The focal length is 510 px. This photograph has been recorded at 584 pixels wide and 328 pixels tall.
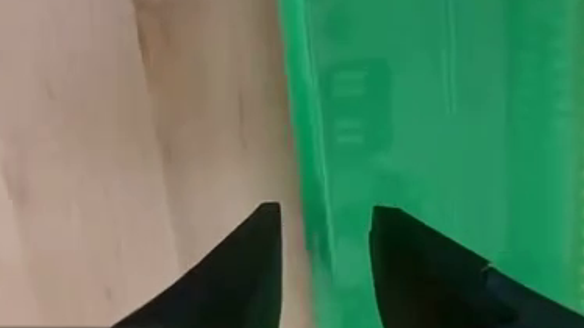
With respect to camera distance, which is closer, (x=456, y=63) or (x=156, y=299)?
(x=156, y=299)

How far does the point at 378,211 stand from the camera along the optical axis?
101 millimetres

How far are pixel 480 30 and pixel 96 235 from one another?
0.444ft

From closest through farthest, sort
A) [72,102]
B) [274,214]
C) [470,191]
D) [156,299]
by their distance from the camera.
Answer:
[156,299] → [274,214] → [72,102] → [470,191]

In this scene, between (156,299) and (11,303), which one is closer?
(156,299)

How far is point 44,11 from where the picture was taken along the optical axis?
0.136 metres

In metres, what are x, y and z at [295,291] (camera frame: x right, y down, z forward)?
(0.001, 0.042, 0.172)

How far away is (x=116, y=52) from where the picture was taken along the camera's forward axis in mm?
142

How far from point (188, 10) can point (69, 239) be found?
0.079m

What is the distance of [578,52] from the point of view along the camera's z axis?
0.535 ft

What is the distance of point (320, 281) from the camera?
0.113m

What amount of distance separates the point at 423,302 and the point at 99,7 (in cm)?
11.5

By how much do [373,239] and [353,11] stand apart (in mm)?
76

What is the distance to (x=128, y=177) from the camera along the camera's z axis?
0.153 meters

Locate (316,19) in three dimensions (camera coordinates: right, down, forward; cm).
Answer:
(0.7, -4.2, 14.7)

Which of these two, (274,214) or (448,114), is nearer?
(274,214)

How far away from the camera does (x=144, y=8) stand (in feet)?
0.460

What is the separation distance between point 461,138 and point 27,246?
0.141 m

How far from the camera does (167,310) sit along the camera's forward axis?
6.2 cm

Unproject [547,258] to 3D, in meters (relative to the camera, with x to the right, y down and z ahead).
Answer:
(0.092, 0.034, 0.185)

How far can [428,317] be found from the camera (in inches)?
2.99

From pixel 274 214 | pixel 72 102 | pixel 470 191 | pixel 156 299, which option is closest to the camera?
pixel 156 299

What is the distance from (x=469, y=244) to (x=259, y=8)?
0.107 meters
